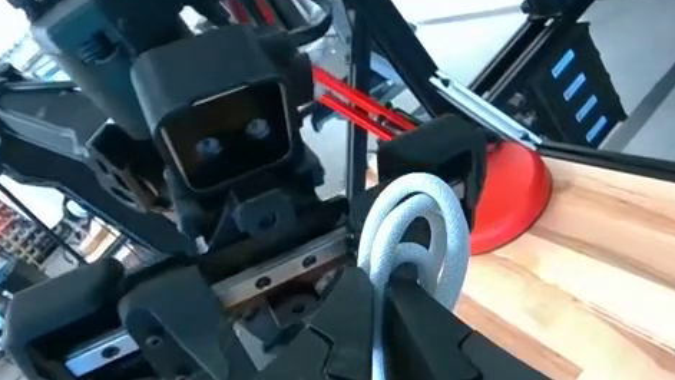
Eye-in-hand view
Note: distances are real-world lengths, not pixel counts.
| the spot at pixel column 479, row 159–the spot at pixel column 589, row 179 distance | 13.4 inches |
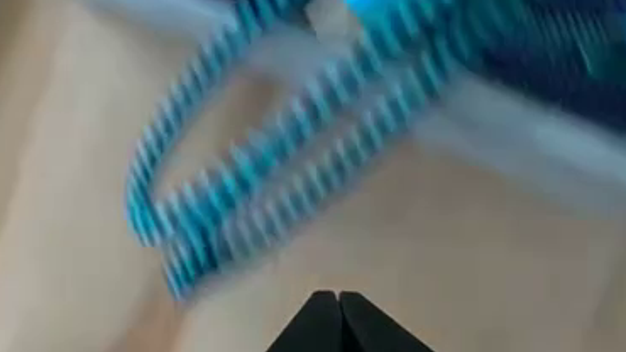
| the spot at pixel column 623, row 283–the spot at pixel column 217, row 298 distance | 3.7 inches |
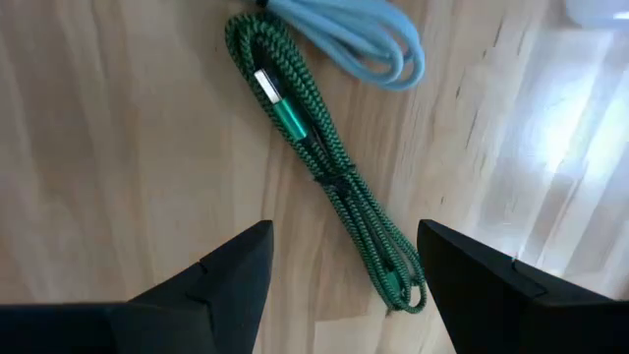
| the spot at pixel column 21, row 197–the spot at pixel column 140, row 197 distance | 1.7 inches |
